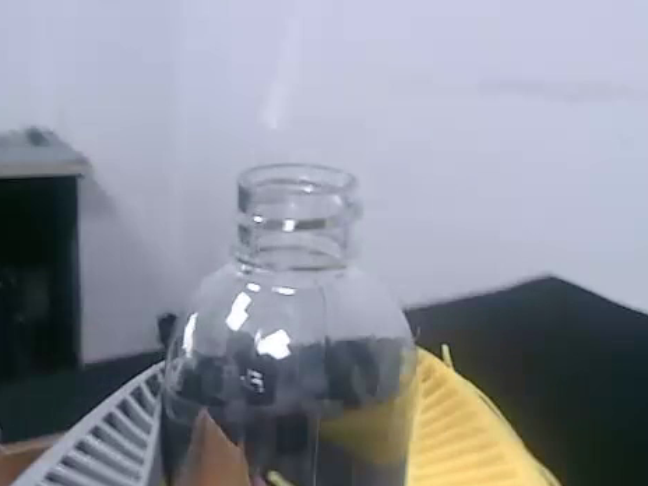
Estimate the distance between the camera and pixel x=293, y=66.
[A] 542 mm [B] 114 mm [C] 248 mm [D] 1182 mm
D
How far into the scene is the uncapped bottle located at x=296, y=278, counting from the camera?
[A] 201 mm [B] 100 mm
B
is pixel x=17, y=175 further away than 600 mm from cam
[A] Yes [B] No
A
